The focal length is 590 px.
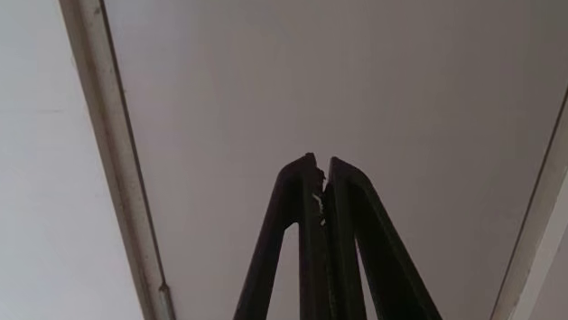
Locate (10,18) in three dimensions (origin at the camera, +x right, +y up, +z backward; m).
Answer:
(-0.268, 0.138, -0.574)

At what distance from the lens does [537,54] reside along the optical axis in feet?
2.050

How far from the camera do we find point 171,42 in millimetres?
618

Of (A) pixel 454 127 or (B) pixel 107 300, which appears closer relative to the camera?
(A) pixel 454 127

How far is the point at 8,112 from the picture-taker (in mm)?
638

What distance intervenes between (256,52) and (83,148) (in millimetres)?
226

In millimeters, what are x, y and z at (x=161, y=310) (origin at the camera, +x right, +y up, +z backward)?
(-187, -229, -875)

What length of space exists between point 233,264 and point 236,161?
0.591ft

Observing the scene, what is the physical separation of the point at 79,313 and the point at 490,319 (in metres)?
0.620

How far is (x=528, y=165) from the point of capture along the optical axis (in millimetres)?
711

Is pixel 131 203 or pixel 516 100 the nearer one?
pixel 516 100

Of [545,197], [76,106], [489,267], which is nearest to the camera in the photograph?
[76,106]

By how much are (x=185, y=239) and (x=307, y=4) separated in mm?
363

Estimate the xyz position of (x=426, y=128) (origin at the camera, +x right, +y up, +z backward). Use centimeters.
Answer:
(16.4, 3.6, -68.0)

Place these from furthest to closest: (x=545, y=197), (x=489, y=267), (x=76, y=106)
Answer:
(x=489, y=267) → (x=545, y=197) → (x=76, y=106)

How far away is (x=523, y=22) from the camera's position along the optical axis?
0.604 metres

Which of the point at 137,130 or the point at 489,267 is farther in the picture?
the point at 489,267

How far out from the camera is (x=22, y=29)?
0.581 metres

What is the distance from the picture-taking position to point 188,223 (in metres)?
0.771

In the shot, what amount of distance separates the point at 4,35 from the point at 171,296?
1.447 ft

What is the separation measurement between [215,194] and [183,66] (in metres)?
0.181

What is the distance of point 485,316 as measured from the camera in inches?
34.68

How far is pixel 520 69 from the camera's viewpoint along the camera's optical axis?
635 millimetres
